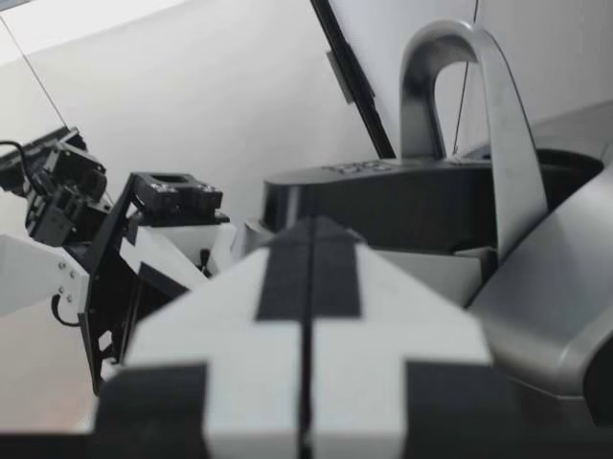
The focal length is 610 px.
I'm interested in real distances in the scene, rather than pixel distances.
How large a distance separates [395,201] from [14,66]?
0.820 m

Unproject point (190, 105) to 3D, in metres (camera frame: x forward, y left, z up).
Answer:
(0.897, 0.166, 0.195)

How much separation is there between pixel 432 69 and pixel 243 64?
58.7 cm

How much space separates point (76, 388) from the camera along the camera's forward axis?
39.77 inches

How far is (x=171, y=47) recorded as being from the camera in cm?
87.0

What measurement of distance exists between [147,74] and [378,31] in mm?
356

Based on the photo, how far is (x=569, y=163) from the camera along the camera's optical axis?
0.300m

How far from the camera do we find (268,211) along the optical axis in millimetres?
286

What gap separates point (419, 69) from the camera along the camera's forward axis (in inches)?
12.85

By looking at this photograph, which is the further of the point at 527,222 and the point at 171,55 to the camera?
the point at 171,55

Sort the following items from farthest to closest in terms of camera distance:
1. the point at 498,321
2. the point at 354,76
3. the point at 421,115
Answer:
1. the point at 354,76
2. the point at 421,115
3. the point at 498,321

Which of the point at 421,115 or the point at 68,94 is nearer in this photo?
the point at 421,115

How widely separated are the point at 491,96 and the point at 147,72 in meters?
0.721

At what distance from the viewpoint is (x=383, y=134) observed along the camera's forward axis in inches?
33.98

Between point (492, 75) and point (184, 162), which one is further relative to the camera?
point (184, 162)

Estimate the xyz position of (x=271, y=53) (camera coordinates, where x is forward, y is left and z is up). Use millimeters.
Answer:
(857, 45, 261)

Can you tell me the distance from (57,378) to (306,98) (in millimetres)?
606

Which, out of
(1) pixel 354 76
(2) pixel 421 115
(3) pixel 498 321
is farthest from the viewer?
(1) pixel 354 76

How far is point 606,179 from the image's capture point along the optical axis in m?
0.261

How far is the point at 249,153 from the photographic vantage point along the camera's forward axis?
915 millimetres

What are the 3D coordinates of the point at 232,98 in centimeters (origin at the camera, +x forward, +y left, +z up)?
(88.7, 10.3, 20.3)

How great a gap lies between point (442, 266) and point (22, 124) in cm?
84.4

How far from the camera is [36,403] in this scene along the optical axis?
1.011 metres
